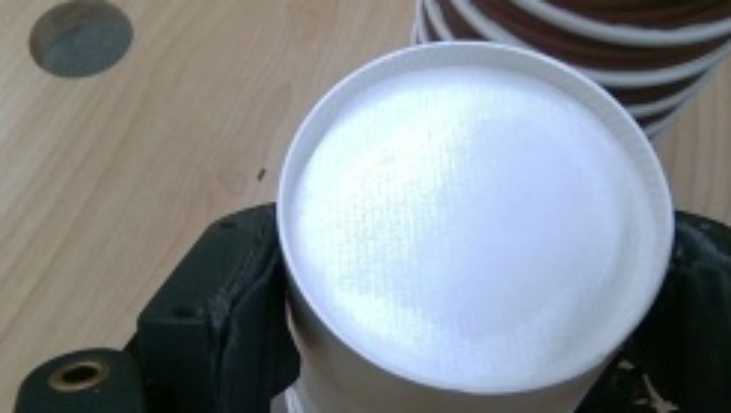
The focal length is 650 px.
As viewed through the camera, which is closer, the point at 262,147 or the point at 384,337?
the point at 384,337

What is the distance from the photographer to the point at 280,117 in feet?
1.03

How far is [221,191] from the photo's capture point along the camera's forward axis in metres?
0.30

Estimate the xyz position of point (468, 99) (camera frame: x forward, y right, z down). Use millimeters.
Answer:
(96, 15, -16)

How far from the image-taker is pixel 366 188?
3.58 inches

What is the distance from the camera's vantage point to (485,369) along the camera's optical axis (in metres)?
0.08

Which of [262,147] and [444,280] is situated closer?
[444,280]

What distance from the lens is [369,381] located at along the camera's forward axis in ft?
0.28

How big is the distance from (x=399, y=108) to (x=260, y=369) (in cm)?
4.2

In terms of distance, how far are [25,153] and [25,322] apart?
8.1 centimetres

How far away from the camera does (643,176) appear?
90mm

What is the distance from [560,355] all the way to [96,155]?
0.885 feet

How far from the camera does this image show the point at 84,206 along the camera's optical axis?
29.1cm

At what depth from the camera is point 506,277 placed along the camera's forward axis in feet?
0.28

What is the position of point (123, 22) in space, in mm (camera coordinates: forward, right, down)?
(337, -121, -92)

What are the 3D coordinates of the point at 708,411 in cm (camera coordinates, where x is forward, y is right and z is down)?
(8.2, 4.6, 2.7)

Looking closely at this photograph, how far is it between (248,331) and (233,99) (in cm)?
25.0

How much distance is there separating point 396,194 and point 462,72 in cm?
2.2

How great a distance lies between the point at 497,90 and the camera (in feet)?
0.32

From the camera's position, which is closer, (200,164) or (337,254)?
(337,254)

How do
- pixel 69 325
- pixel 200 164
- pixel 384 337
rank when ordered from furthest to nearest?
pixel 200 164 → pixel 69 325 → pixel 384 337

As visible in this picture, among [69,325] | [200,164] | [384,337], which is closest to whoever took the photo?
[384,337]

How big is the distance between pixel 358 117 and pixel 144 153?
0.23 meters
